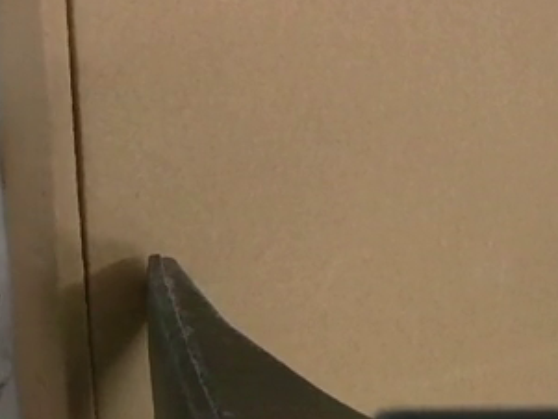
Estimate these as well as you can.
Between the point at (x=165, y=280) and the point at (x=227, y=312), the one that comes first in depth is the point at (x=165, y=280).
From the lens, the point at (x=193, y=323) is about 108 millimeters away.
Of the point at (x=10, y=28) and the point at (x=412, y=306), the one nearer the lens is the point at (x=10, y=28).
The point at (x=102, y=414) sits 147 millimeters from the camera.
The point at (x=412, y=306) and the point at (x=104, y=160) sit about 84 millimeters from each other.
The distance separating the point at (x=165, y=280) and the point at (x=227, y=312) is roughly 36 millimeters.
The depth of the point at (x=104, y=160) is 141 millimeters.
